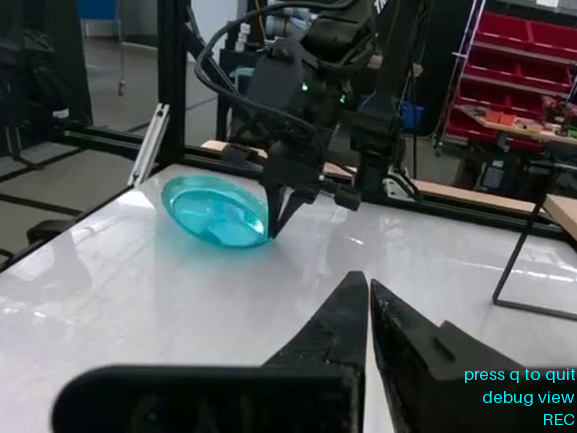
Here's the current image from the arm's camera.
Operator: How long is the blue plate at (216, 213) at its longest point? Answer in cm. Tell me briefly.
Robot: I make the blue plate at (216, 213) about 14.1 cm.
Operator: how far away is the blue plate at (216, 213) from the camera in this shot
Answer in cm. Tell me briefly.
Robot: Its depth is about 50.1 cm.
